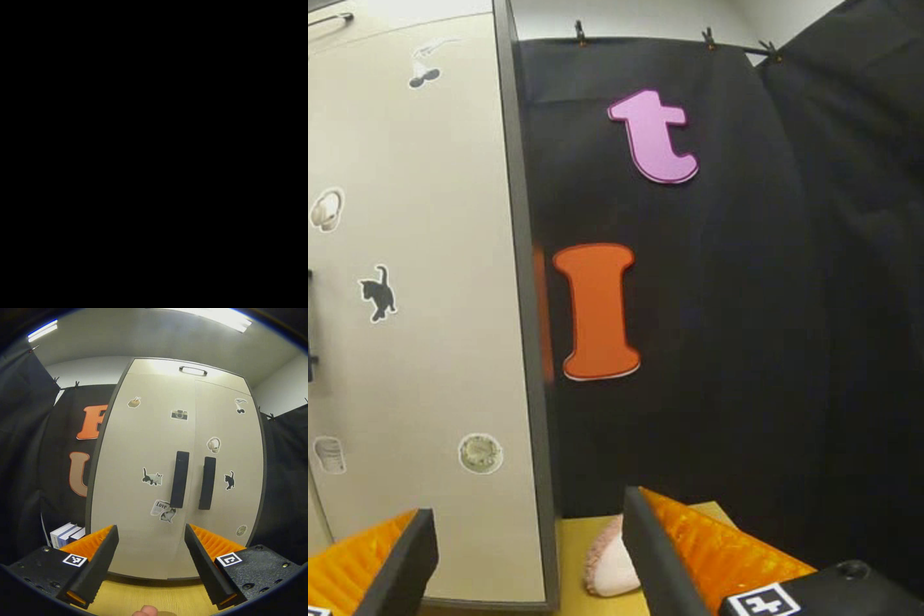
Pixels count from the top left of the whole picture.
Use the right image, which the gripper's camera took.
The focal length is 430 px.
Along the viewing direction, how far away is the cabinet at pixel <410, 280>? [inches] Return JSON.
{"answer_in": 14.1}

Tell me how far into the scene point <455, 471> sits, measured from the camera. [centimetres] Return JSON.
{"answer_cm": 35.7}

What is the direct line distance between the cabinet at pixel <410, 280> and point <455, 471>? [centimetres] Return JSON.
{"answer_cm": 22.2}

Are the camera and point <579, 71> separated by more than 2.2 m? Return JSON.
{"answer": false}

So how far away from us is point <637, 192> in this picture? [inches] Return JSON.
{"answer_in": 35.4}

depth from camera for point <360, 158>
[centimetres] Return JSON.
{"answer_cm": 35.6}

